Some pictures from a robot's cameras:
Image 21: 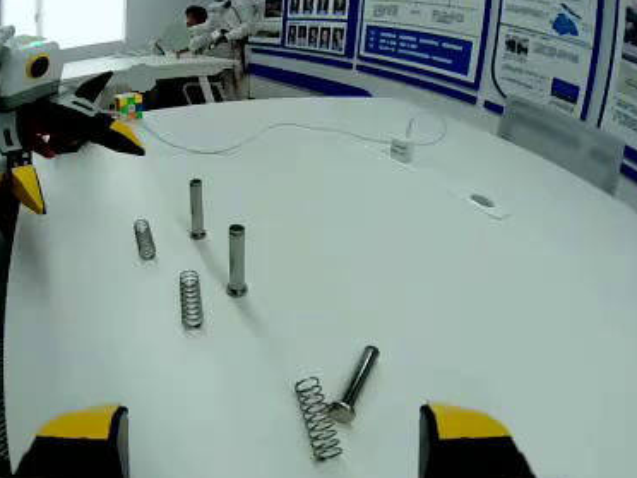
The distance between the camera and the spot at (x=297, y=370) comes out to 220 mm.
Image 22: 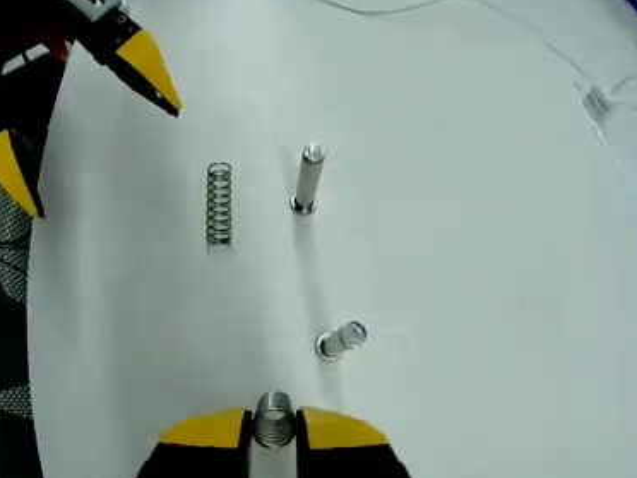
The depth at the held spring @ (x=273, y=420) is 112 mm.
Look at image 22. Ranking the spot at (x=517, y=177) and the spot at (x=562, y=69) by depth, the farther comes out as the spot at (x=562, y=69).
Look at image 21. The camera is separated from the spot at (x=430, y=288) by 312 mm.
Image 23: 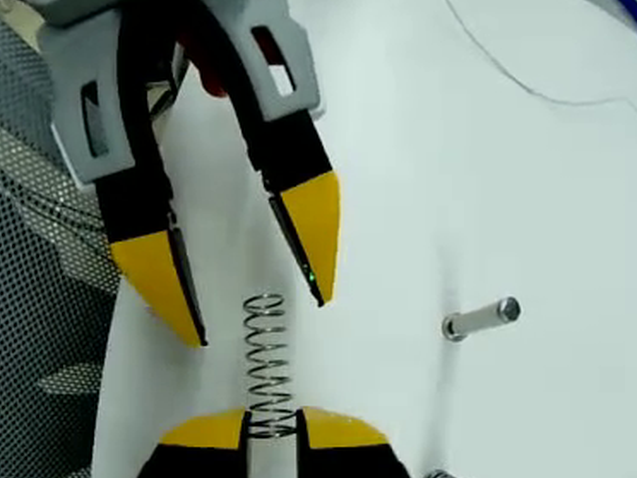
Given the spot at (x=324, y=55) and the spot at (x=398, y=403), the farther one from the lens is the spot at (x=324, y=55).
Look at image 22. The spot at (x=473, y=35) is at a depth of 346 mm.
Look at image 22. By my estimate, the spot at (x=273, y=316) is 202 mm from the camera.
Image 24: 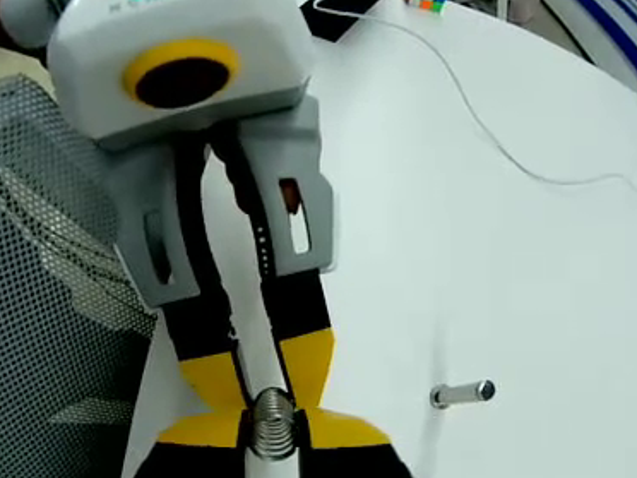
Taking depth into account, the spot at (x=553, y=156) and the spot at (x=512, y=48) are 236 mm apart.
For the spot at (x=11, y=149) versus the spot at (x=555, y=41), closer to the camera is the spot at (x=11, y=149).
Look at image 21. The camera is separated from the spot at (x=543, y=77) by 1652 mm.
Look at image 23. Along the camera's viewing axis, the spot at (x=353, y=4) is 301 mm out.
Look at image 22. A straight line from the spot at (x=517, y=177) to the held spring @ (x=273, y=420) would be 267 mm long.
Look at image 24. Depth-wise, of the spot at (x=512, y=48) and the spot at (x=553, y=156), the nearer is the spot at (x=553, y=156).
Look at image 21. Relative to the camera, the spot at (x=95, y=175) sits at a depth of 433 mm.
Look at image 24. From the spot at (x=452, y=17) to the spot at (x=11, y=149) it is 591 mm.
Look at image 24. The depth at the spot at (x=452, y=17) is 470 mm.
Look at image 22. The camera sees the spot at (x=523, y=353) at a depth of 214 mm.
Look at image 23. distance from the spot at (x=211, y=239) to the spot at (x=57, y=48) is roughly 135 mm
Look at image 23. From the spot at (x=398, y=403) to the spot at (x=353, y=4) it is 340 mm.
